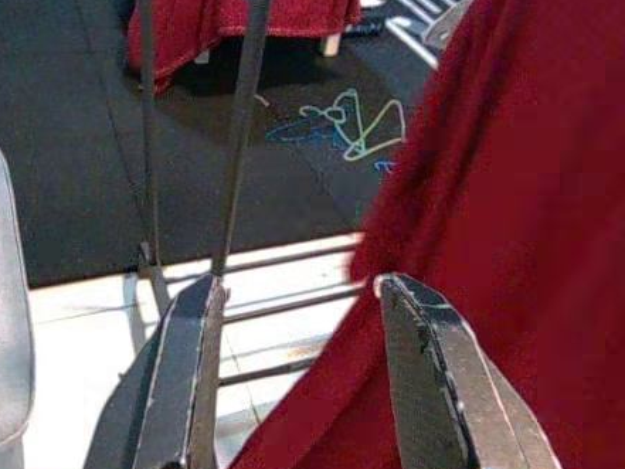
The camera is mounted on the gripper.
> What's the range from the camera to point column 573, row 55? (Unit: inches) Just the number.
10.7
> Point column 201, row 340 and point column 51, row 305: which is further from the camera?
point column 51, row 305
> Which one is closer up, point column 260, row 390 or point column 107, row 468?
point column 107, row 468
